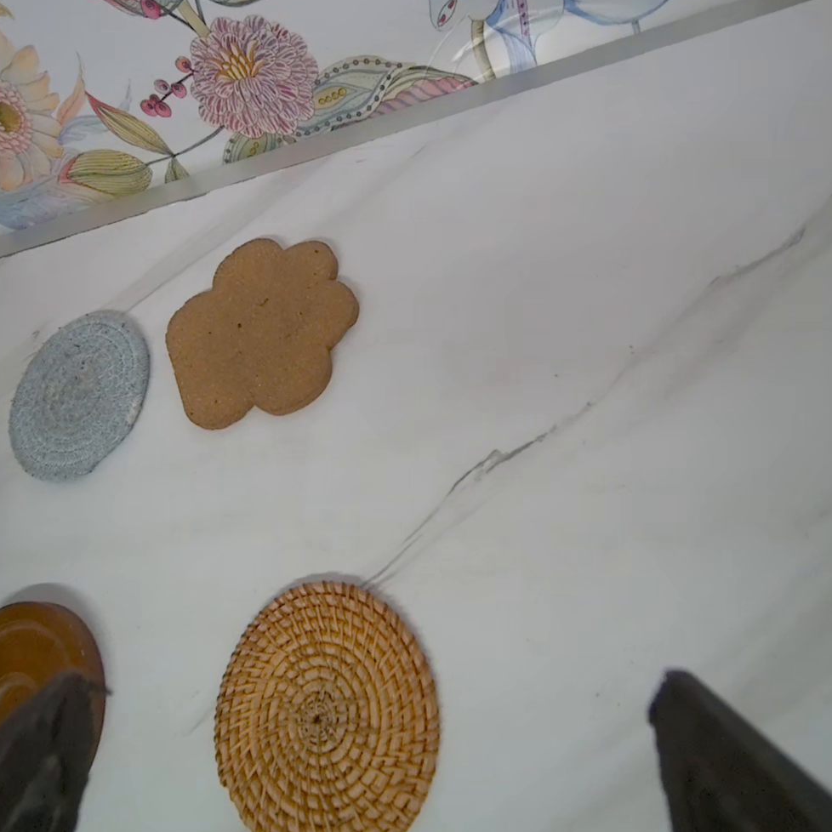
tool tip to the rattan coaster at (326, 726) along axis	104 mm
finger alignment to the rattan coaster at (326, 726)	21 mm left and 156 mm down
